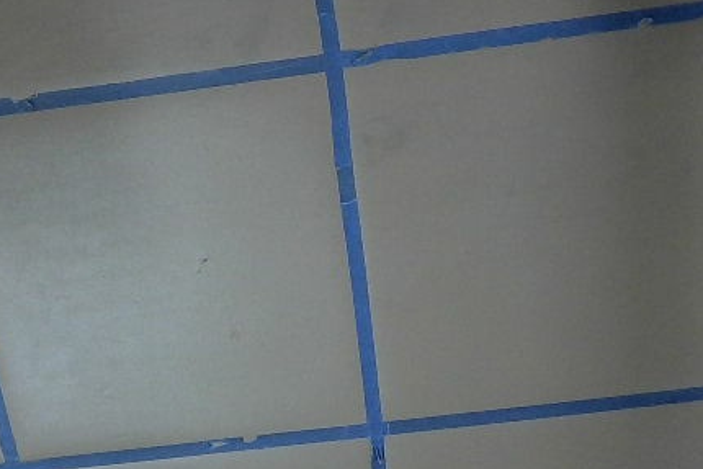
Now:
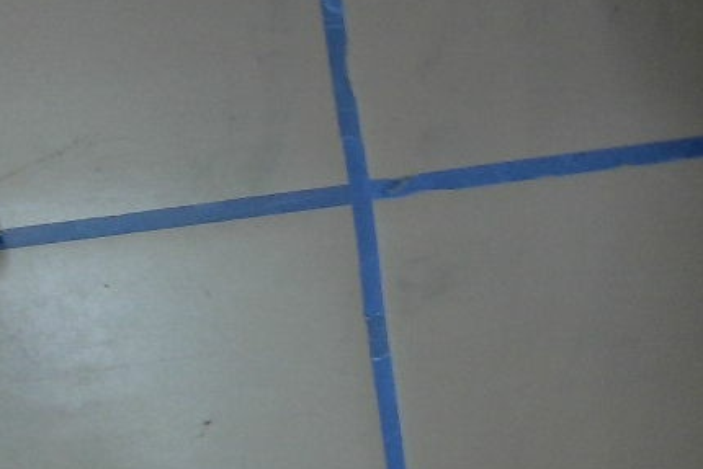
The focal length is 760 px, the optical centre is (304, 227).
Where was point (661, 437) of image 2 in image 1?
[578, 270]
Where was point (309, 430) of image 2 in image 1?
[290, 266]
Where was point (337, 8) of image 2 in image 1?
out of view
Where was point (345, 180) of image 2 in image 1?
[321, 51]
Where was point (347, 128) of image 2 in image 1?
[322, 6]
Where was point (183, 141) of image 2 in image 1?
[187, 16]
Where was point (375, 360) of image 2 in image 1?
[345, 205]
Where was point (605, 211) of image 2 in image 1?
[533, 77]
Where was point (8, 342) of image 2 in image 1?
[39, 191]
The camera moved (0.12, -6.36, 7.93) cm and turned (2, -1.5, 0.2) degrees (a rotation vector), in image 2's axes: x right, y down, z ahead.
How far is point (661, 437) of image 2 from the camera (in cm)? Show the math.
Match in image 1: (578, 270)
Lens distortion: small
Corrected for the turn = (578, 270) rotated by (-2, 1.5, -0.2) degrees = (602, 296)
Disparity in y = 296 − 437 = -141 px
Pixels from centre = 296 − 227 = 69 px
Depth = (focal length × move down − pixels from centre × move ahead) / disparity = (760 × (-6.36) − 69 × 7.93) / (-141) = (-4833.6 − 547.17) / (-141) = -5380.77 / (-141) = 38.2 cm
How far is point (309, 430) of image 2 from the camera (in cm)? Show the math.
Match in image 1: (290, 266)
Lens distortion: small
Corrected for the turn = (290, 266) rotated by (-2, 1.5, -0.2) degrees = (310, 293)
Disparity in y = 293 − 430 = -137 px
Pixels from centre = 293 − 227 = 66 px
Depth = (focal length × move down − pixels from centre × move ahead) / disparity = (760 × (-6.36) − 66 × 7.93) / (-137) = (-4833.6 − 523.38) / (-137) = -5356.98 / (-137) = 39.1 cm
